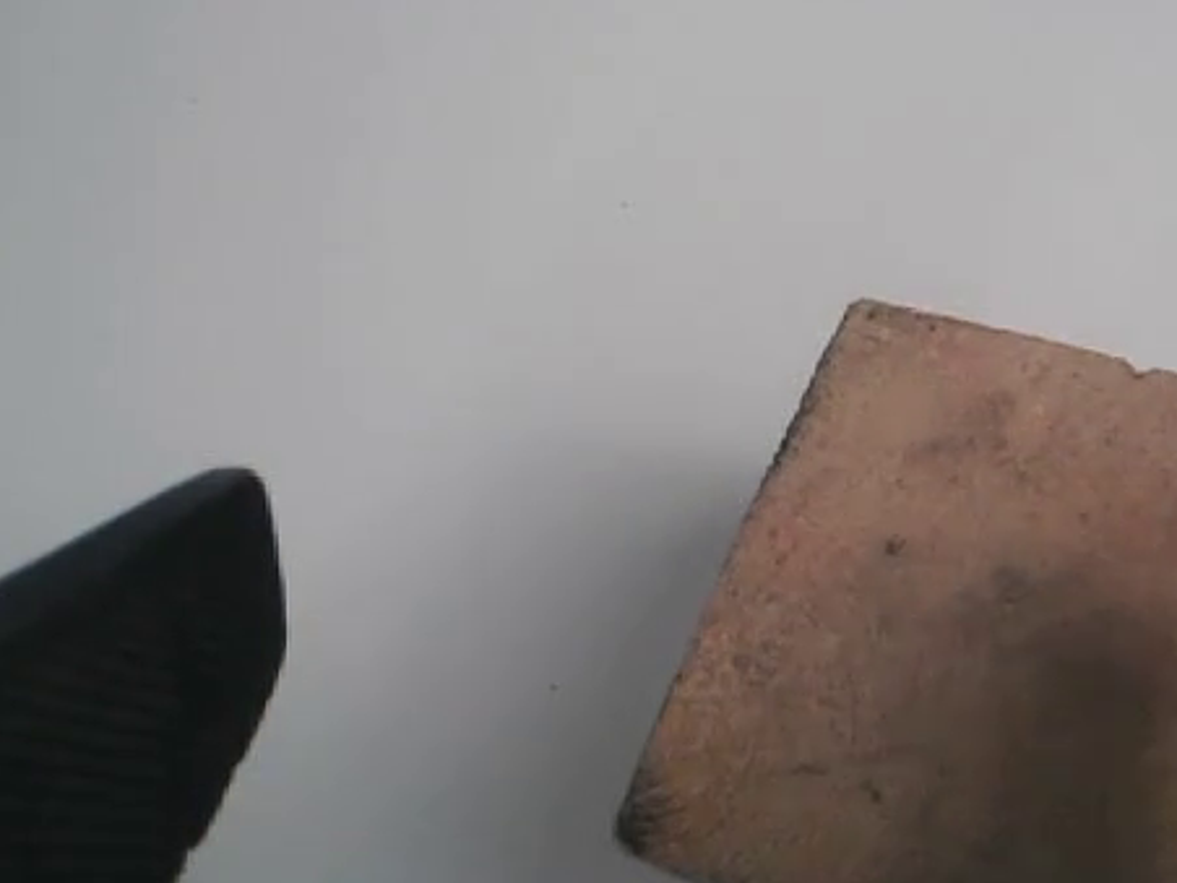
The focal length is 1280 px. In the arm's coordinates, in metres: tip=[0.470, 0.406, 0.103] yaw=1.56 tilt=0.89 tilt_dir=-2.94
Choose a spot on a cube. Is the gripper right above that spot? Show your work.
Cube: at (1014, 665)
Where the gripper would land: (846, 691)
Gap right in the image ≈ 0.019 m
Gap up in the image ≈ 0.002 m
Image right, in the arm's axes = (cos(yaw), sin(yaw)) = (cos(1.56), sin(1.56)) = (0.011, 1.000)
Image up, in the arm's axes = (-sin(yaw), cos(yaw)) = (-1.000, 0.011)
Move = gap right × image right + gap up × image up = 0.019 × (0.011, 1.000) + 0.002 × (-1.000, 0.011) = (-0.002, 0.019) m
New position = tip + move = (0.470, 0.406) + (-0.002, 0.019) = (0.468, 0.425) m
Distance to move = √((-0.002)² + 0.019²) = 0.019 m
Lined up (within 0.02 m)? 0.019 < 0.02, so yes
